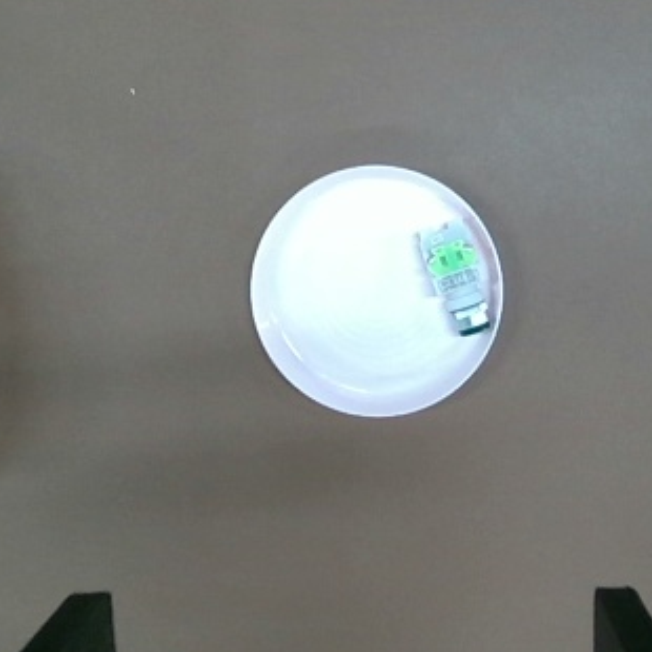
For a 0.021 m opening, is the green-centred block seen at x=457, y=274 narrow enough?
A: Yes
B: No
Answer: B
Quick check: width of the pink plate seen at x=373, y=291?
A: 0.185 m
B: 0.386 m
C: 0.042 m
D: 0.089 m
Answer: A
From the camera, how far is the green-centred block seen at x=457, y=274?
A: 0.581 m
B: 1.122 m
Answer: A
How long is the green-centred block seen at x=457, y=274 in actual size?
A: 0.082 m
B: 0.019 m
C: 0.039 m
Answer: A
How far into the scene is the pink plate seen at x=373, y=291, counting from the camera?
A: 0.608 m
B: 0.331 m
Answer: A
